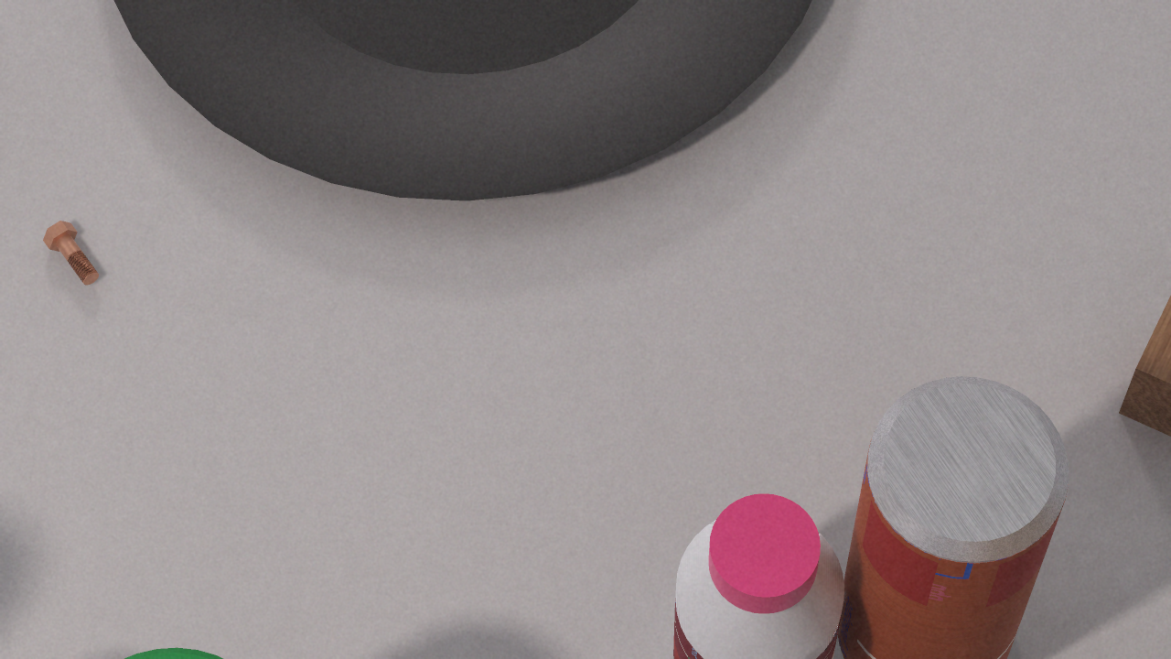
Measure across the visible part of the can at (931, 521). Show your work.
Real span ≈ 5.2 cm
Edge pixels: (857, 507), (1048, 544)
Span in pixels = √((1048 - 857)² + (544 - 507)²) = 195 px
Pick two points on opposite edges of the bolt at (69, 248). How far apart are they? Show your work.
Real span ≈ 2.4 cm
Edge pixels: (52, 225), (94, 281)
Span in pixels = √((94 - 52)² + (281 - 225)²) = 70 px
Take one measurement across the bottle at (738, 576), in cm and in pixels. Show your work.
Real span ≈ 4.6 cm
Edge pixels: (677, 576), (843, 576)
Span in pixels = 843 - 677 = 166 px
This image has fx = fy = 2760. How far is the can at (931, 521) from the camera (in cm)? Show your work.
Depth = focal length × real span / span in pixels = 2760 × 5.2 / 195 = 73.6 cm
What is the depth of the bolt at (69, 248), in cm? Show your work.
Depth = focal length × real span / span in pixels = 2760 × 2.4 / 70 = 94.6 cm
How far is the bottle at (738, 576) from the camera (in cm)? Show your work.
Depth = focal length × real span / span in pixels = 2760 × 4.6 / 166 = 76.5 cm
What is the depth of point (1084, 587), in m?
0.85
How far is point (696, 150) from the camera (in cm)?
92.1
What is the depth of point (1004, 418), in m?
0.73
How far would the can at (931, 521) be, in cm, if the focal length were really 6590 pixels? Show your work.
Depth = focal length × real span / span in pixels = 6590 × 5.2 / 195 = 175.7 cm
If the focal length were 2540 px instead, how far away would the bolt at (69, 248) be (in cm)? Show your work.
Depth = focal length × real span / span in pixels = 2540 × 2.4 / 70 = 87.1 cm
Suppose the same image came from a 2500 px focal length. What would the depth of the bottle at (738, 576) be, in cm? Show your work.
Depth = focal length × real span / span in pixels = 2500 × 4.6 / 166 = 69.3 cm
